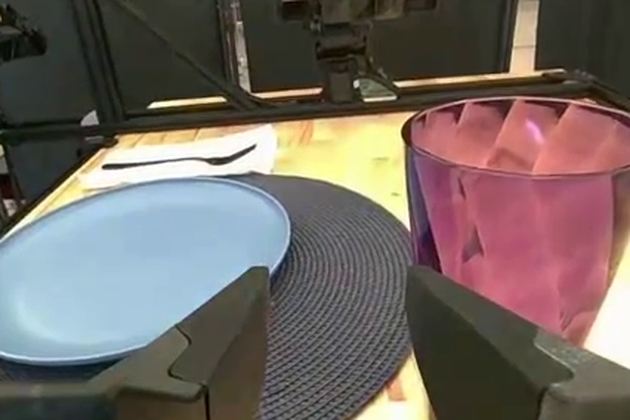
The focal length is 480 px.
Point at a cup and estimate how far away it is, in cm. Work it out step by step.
Location: (530, 218)
Endpoints: (406, 146), (627, 239)
Size in the image = sqrt((627 - 406)**2 + (239 - 146)**2) = 240 px
Real size ~ 8.3 cm
Distance = focal length * real size / size in the image = 480 * 8.3 / 240 = 16.6 cm
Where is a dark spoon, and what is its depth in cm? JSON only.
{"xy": [221, 160], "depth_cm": 60.1}
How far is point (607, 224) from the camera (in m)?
0.16
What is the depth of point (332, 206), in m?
0.47
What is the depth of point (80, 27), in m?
0.68
